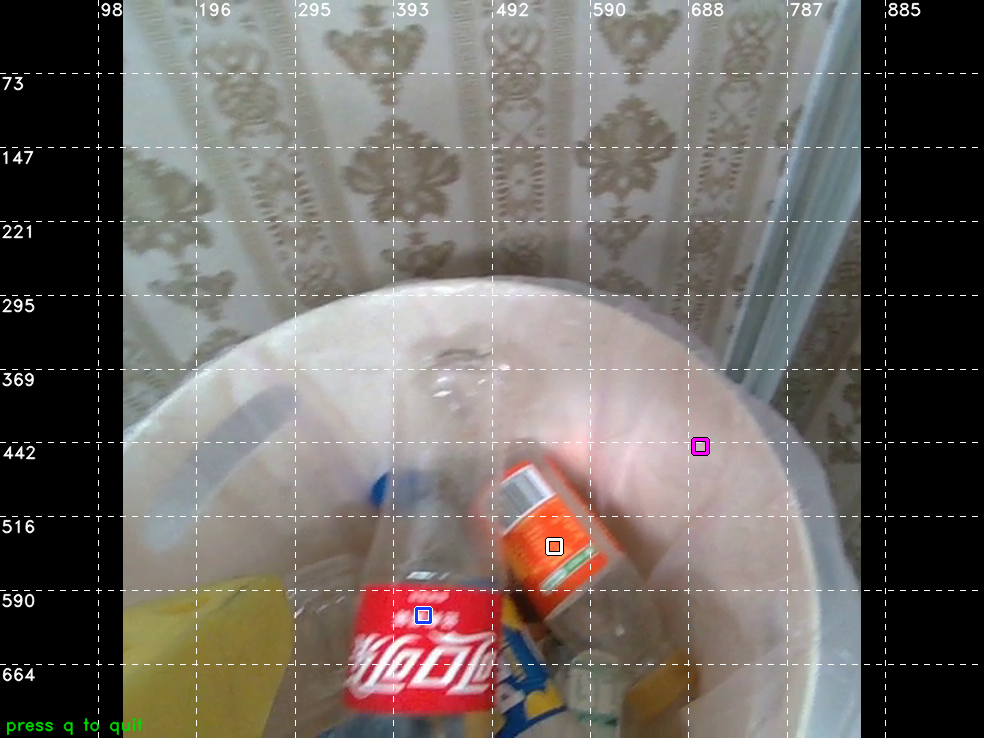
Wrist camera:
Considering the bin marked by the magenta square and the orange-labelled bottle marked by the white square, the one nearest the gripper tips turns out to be the bin.
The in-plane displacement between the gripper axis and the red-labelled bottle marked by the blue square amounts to 2 inches left and 5 inches down.
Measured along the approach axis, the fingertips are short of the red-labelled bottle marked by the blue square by 4 inches.
